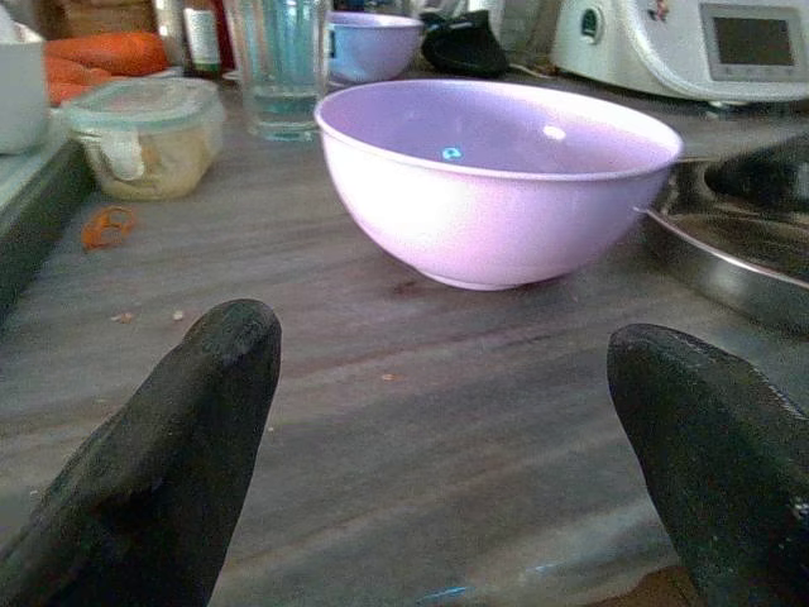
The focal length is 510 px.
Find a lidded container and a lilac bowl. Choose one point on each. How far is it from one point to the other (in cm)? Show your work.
Lidded container: at (143, 138), depth ≈ 24.6 cm
Lilac bowl: at (493, 177), depth ≈ 15.1 cm
Offset across the image ≈ 16.0 cm
Depth offset = 24.6 - 15.1 = 9.5 cm
Straight-line distance = sqrt(offset across the image^2 + depth offset^2) = sqrt(16.0^2 + 9.5^2) = 18.6 cm
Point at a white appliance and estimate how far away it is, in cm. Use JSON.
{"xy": [695, 43], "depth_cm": 50.7}
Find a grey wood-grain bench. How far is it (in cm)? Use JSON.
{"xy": [381, 419], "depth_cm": 15.3}
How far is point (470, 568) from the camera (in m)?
0.118
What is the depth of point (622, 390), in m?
0.095
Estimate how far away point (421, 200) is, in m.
0.166
